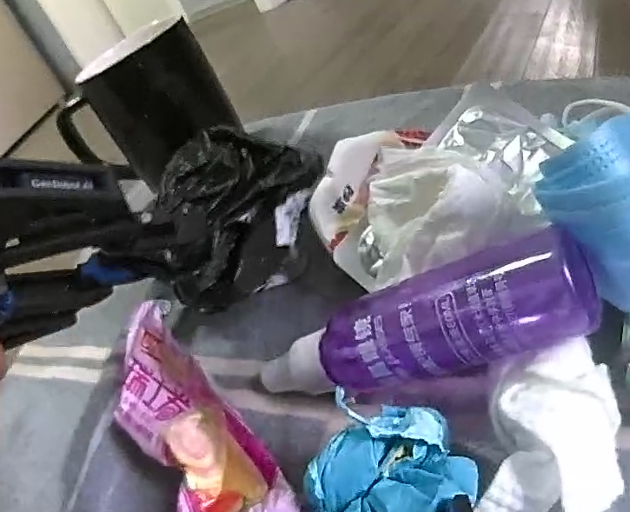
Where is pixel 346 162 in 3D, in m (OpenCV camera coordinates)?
(0.013, -0.041, 0.232)

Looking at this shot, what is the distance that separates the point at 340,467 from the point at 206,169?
0.567 feet

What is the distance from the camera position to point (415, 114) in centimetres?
32.6

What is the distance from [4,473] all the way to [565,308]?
0.285m

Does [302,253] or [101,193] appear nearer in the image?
[101,193]

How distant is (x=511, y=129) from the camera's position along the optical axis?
19.4cm

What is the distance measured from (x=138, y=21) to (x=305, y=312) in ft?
9.457

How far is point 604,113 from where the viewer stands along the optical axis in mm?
247

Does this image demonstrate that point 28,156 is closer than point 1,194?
No

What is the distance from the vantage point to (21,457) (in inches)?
9.74

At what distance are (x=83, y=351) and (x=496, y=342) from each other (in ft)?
0.786

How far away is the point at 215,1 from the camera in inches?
80.44

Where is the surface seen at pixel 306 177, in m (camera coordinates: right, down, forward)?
(-0.005, -0.038, 0.256)

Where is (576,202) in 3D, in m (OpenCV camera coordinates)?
(0.070, -0.018, 0.134)

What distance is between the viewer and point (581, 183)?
0.434ft

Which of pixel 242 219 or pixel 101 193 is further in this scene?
pixel 242 219

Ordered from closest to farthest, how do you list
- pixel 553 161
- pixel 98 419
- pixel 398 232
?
pixel 553 161, pixel 398 232, pixel 98 419

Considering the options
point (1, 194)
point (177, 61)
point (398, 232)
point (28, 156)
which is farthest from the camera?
point (28, 156)

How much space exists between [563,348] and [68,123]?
1.148 feet

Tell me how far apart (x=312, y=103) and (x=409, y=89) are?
0.661 ft

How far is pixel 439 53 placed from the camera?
996mm

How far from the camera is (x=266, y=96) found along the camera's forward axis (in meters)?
1.169

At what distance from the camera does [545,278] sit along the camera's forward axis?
0.422 feet
